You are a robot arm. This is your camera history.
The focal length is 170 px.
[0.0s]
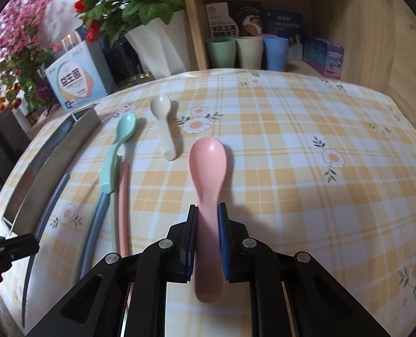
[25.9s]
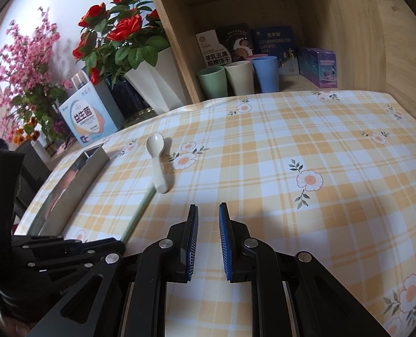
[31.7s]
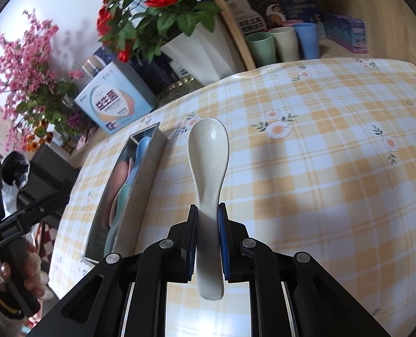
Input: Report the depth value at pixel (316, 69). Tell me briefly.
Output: Pixel (316, 69) sits about 0.278m away.
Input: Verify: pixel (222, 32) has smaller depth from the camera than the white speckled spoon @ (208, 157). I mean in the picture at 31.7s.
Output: no
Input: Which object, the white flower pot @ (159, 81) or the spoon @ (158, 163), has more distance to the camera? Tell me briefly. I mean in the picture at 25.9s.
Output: The white flower pot.
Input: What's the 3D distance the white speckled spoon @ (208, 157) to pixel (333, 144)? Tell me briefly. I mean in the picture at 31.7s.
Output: Roughly 0.169m.
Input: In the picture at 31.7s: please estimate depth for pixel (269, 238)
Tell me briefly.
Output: It's 0.161m away.
